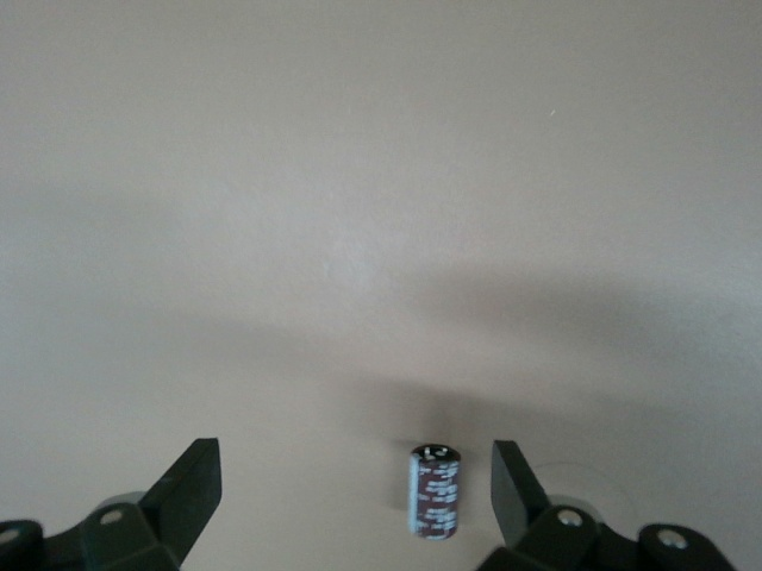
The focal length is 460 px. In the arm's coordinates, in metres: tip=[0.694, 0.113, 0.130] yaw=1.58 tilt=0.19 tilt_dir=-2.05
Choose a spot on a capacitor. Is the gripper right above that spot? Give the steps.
Capacitor: at (435, 463)
Going straight down, the gripper lands at: (403, 388)
Error right in the image ≈ 0.021 m
Error up in the image ≈ -0.038 m
Image right, in the arm's axes = (cos(yaw), sin(yaw)) = (cos(1.58), sin(1.58)) = (-0.009, 1.000)
Image up, in the arm's axes = (-sin(yaw), cos(yaw)) = (-1.000, -0.009)
Move = error right × image right + error up × image up = 0.021 × (-0.009, 1.000) + (-0.038) × (-1.000, -0.009) = (0.038, 0.021) m
Goal = tip + move = (0.694, 0.113) + (0.038, 0.021) = (0.732, 0.134) m
Distance to move = √(0.038² + 0.021²) = 0.043 m
Lined up (within 0.02 m)? 0.043 ≥ 0.02, so no
